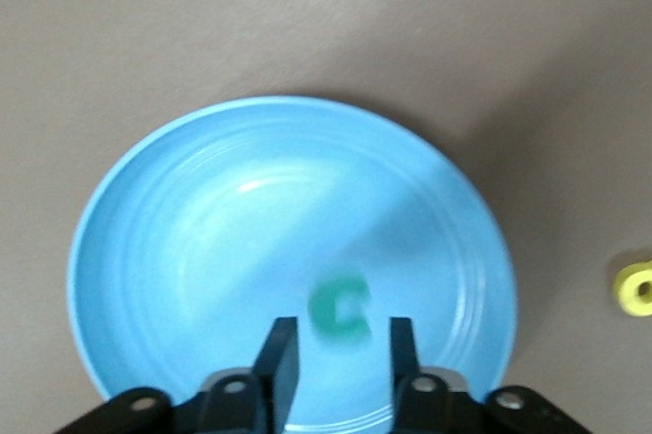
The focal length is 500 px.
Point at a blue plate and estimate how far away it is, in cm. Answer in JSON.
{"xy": [257, 211], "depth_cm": 22.4}
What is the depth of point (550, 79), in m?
0.214
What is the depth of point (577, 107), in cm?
21.7
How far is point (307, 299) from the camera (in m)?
0.235
